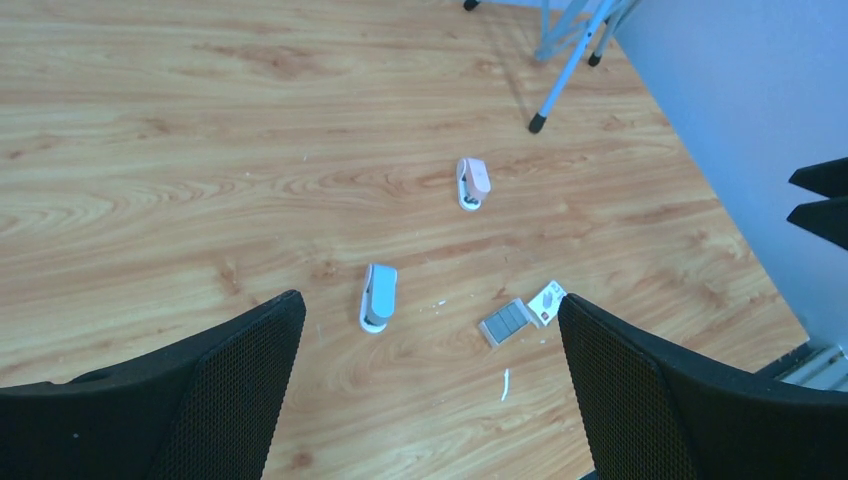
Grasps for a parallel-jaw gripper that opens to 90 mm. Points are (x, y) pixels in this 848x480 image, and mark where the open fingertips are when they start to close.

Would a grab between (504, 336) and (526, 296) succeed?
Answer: No

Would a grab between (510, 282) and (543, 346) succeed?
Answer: Yes

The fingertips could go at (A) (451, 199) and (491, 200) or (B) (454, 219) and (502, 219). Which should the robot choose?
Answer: A

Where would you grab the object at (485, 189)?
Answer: [[442, 174], [492, 183]]

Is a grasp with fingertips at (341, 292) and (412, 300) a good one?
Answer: Yes

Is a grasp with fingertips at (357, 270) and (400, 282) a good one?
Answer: Yes

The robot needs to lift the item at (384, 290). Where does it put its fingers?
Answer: [[354, 294], [399, 302]]

